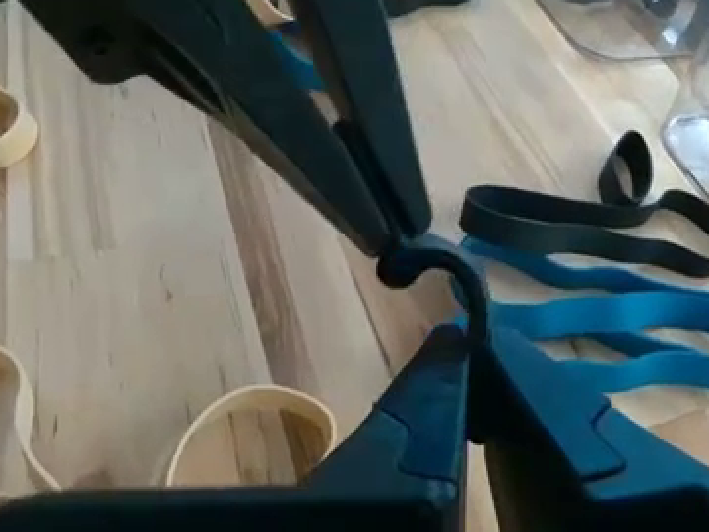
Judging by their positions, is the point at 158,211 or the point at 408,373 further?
the point at 158,211

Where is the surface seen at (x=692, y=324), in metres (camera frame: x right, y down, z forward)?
(0.154, 0.027, 0.278)

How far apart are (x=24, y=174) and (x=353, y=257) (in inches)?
5.80

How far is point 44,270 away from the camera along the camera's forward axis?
0.862 ft

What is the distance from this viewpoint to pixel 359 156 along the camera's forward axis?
10.7 centimetres

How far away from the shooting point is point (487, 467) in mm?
92

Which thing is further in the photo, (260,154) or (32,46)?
(32,46)

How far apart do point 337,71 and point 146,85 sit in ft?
0.859

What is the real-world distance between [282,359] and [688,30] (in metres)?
0.367

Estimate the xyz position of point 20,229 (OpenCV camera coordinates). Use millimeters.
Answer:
(-135, -15, 273)

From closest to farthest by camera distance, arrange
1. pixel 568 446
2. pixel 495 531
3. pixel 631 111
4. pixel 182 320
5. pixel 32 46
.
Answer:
pixel 568 446 < pixel 495 531 < pixel 182 320 < pixel 32 46 < pixel 631 111

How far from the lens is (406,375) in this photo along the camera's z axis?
83 millimetres

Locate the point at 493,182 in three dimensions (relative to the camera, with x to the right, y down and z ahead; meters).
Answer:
(0.073, -0.044, 0.325)

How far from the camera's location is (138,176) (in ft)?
0.979

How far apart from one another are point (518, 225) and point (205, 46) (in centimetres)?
20.1

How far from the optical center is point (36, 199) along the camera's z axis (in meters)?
0.283

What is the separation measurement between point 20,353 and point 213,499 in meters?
0.234

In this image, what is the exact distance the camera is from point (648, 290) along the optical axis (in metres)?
0.272

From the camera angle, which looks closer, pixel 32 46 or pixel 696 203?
pixel 696 203

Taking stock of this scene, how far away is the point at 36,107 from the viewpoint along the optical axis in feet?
1.036

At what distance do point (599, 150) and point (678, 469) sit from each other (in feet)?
1.068

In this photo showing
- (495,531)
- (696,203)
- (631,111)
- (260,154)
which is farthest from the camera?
(631,111)

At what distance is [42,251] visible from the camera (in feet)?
0.880
